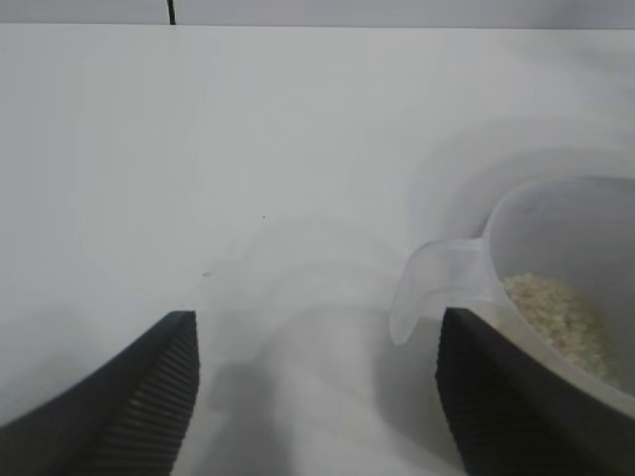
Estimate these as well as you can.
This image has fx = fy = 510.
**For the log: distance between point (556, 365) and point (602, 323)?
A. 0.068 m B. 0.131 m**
A. 0.068 m

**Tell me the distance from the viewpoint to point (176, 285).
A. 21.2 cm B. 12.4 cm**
A. 21.2 cm

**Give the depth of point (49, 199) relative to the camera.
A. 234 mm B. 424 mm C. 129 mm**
A. 234 mm

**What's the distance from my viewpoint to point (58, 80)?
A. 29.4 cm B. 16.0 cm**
A. 29.4 cm

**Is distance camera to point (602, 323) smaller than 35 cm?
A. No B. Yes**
B. Yes

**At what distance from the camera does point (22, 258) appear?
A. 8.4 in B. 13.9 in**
A. 8.4 in

